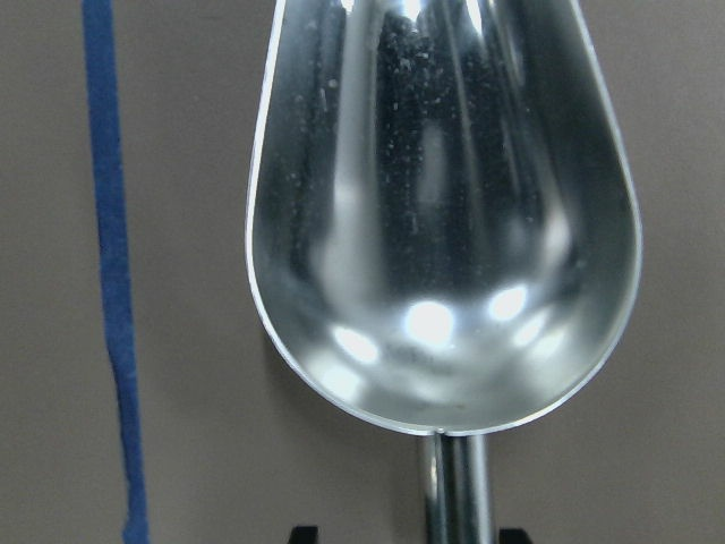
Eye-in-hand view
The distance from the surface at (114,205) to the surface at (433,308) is 109 mm.
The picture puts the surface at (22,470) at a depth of 179 mm.
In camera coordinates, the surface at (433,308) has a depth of 167 mm.
